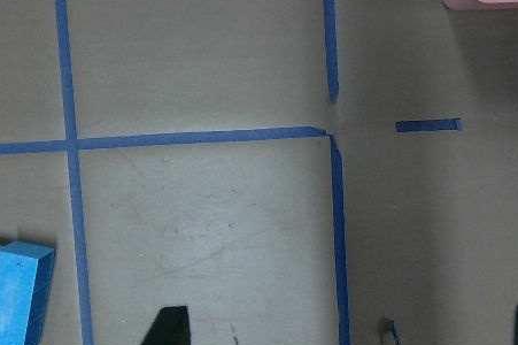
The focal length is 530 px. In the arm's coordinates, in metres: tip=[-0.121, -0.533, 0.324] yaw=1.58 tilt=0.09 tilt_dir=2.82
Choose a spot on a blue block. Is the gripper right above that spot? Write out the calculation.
Blue block: at (10, 296)
Going straight down, the gripper lands at: (320, 175)
Offset right in the picture ≈ -0.273 m
Offset up in the picture ≈ -0.094 m
Picture right, in the arm's axes = (cos(yaw), sin(yaw)) = (cos(1.58), sin(1.58)) = (-0.009, 1.000)
Picture up, in the arm's axes = (-sin(yaw), cos(yaw)) = (-1.000, -0.009)
Move = offset right × picture right + offset up × picture up = -0.273 × (-0.009, 1.000) + (-0.094) × (-1.000, -0.009) = (0.096, -0.272) m
New position = tip + move = (-0.121, -0.533) + (0.096, -0.272) = (-0.025, -0.805) m
Length of the move = √(0.096² + (-0.272)²) = 0.288 m
Lined up (within 0.02 m)? 0.288 ≥ 0.02, so no
